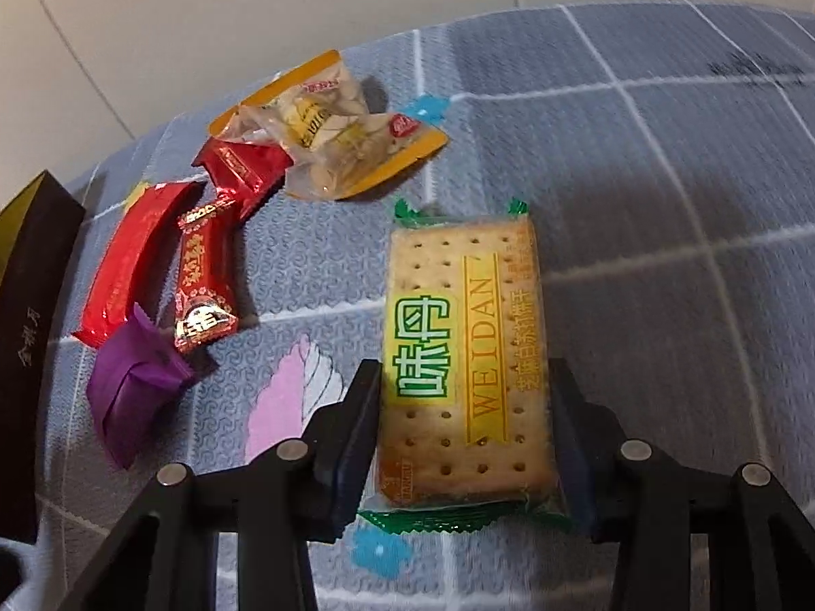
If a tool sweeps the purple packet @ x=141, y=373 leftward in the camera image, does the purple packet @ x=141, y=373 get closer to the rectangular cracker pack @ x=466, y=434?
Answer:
no
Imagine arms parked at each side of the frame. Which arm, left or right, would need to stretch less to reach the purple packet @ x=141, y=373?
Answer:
left
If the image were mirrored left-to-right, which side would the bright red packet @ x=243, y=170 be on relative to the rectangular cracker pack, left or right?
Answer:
right
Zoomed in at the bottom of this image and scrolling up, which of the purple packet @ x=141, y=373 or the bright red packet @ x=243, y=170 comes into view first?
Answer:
the purple packet
